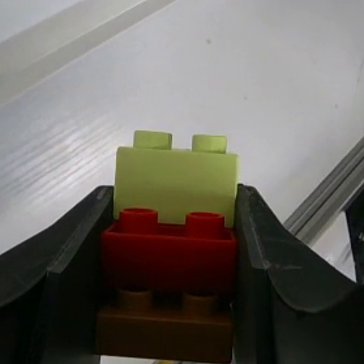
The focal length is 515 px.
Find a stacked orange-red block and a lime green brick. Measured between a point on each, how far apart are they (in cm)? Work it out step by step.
Stacked orange-red block: pixel (169, 273), depth ≈ 11.9 cm
Lime green brick: pixel (174, 182), depth ≈ 13.5 cm
Difference across the image ≈ 2.0 cm
Depth difference = 13.5 − 11.9 = 1.6 cm
Distance = √(difference across the image² + depth difference²) = √(2.0² + 1.6²) = 2.6 cm
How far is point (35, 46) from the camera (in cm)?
28.6
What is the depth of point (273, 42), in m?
0.435
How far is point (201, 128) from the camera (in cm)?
39.0
